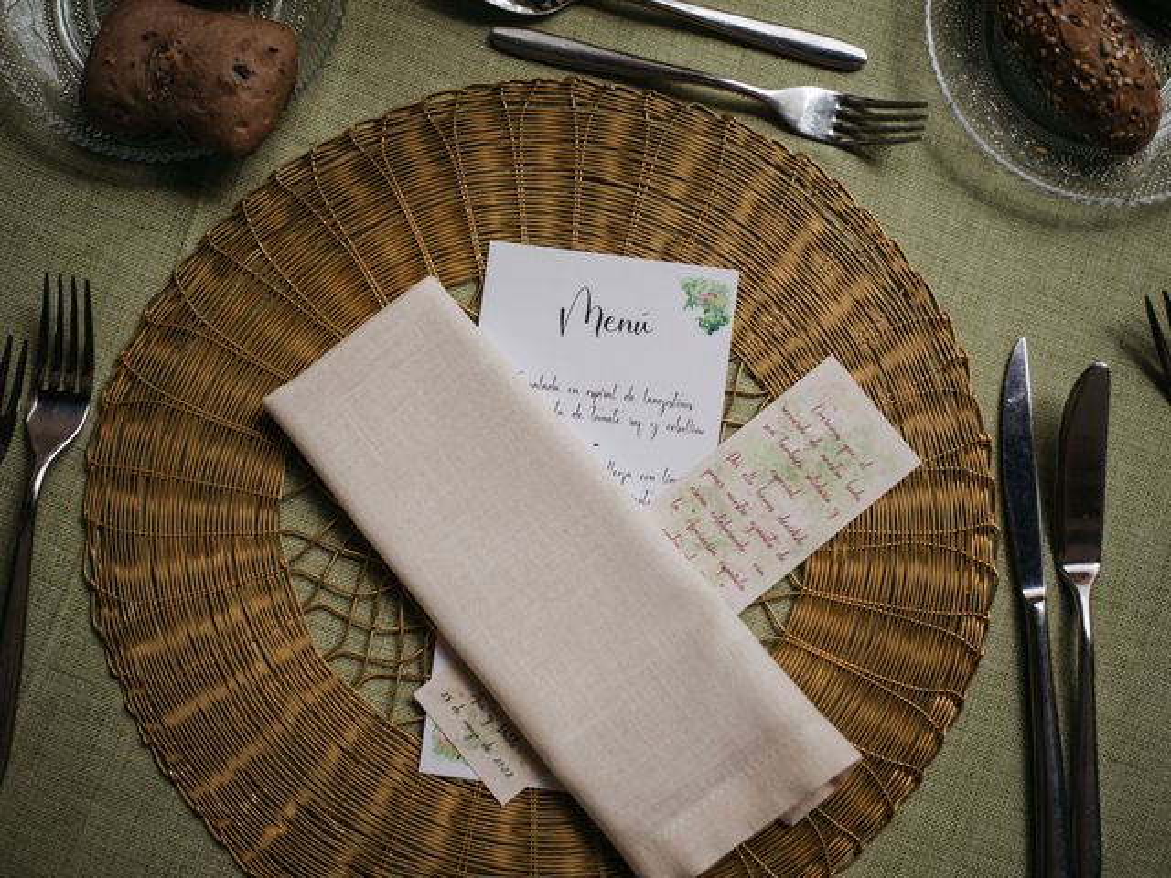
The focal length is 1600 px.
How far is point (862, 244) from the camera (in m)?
0.631
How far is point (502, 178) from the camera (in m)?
0.629
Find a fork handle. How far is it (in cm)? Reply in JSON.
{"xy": [602, 61], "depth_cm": 64.1}
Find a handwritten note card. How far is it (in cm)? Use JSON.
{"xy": [606, 396], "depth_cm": 62.3}
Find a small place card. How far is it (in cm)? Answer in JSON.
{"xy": [784, 483], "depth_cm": 61.6}
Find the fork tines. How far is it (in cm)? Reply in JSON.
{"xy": [77, 350], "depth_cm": 62.5}
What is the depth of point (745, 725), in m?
0.587
